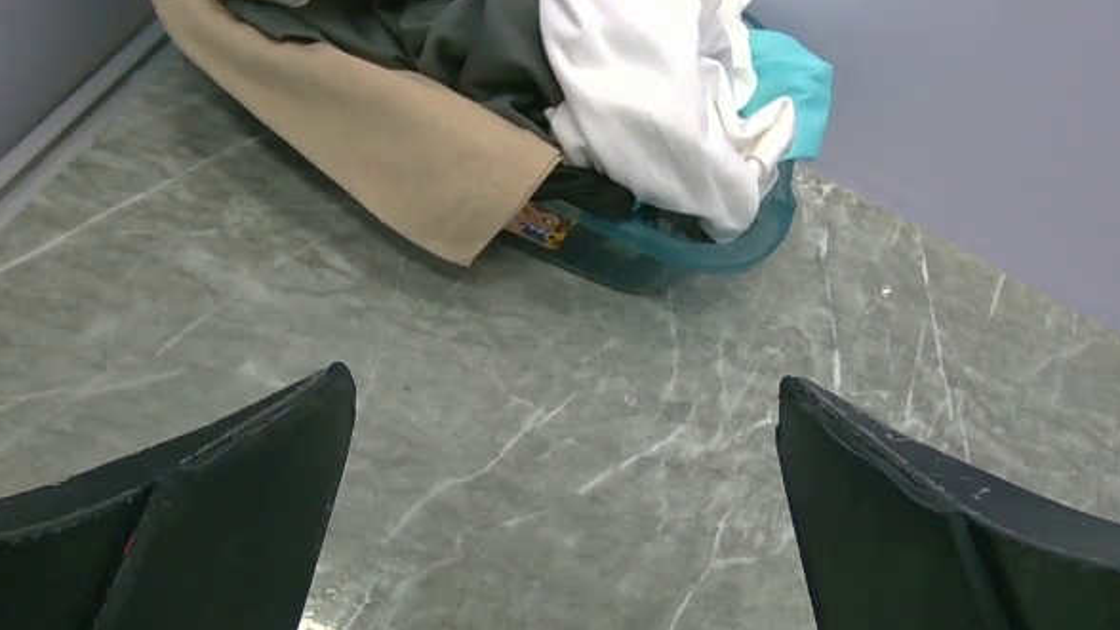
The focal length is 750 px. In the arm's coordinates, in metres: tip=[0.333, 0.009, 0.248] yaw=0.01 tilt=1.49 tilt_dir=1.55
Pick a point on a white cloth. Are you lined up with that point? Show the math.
White cloth: pixel (642, 2)
Going straight down, the gripper lands at: (373, 620)
Error right in the picture ≈ 0.057 m
Error up in the picture ≈ 0.255 m
Picture right, in the arm's axes = (cos(yaw), sin(yaw)) = (cos(0.01), sin(0.01)) = (1.000, 0.010)
Picture up, in the arm's axes = (-sin(yaw), cos(yaw)) = (-0.010, 1.000)
Move = error right * picture right + error up * picture up = 0.057 * (1.000, 0.010) + 0.255 * (-0.010, 1.000) = (0.054, 0.256) m
Goal = tip + move = (0.333, 0.009) + (0.054, 0.256) = (0.387, 0.265) m
Length of the move = sqrt(0.054^2 + 0.256^2) = 0.262 m
Lined up (within 0.02 m)? 0.262 >= 0.02, so no
